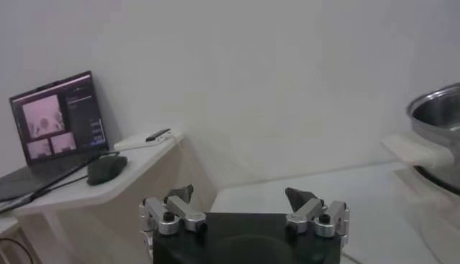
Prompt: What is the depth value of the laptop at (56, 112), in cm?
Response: 76.1 cm

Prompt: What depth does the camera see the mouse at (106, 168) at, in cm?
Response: 46.7 cm

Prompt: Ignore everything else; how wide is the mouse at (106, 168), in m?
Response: 0.080 m

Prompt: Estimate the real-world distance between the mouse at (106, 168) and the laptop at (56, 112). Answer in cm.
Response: 45.4 cm

